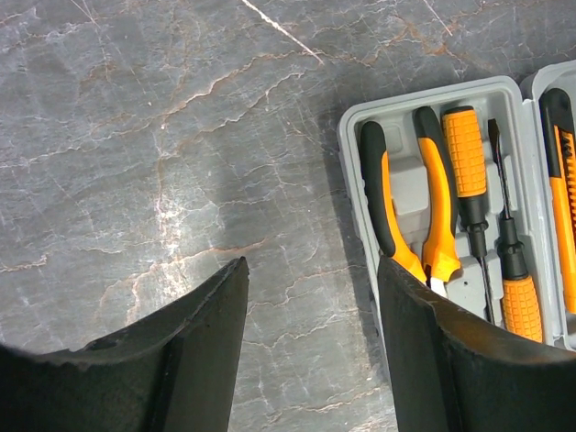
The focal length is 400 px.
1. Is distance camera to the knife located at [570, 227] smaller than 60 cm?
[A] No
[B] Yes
B
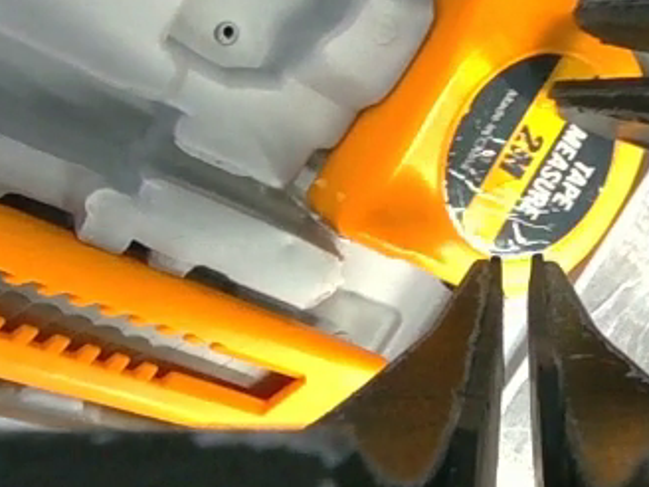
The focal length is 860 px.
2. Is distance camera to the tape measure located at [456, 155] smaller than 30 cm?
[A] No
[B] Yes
B
